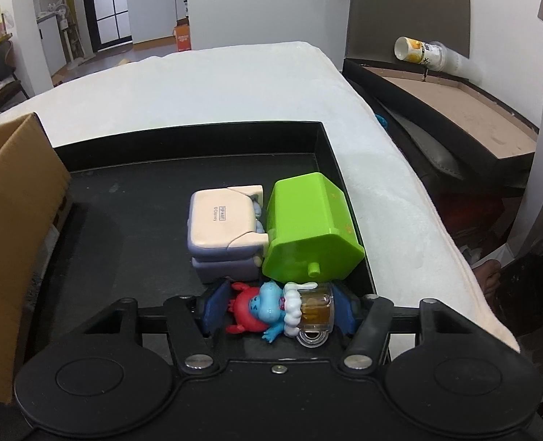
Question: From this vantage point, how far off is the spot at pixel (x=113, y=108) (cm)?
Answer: around 33 cm

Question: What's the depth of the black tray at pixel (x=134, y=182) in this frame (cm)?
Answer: around 22 cm

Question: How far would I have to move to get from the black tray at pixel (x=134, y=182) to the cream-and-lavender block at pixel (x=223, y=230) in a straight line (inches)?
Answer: around 5 in

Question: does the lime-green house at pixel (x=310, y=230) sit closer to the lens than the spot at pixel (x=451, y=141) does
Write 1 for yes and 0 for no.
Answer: 1

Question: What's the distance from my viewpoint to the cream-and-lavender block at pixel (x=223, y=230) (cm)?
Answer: around 14 cm

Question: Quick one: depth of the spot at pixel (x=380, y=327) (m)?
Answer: around 0.07 m

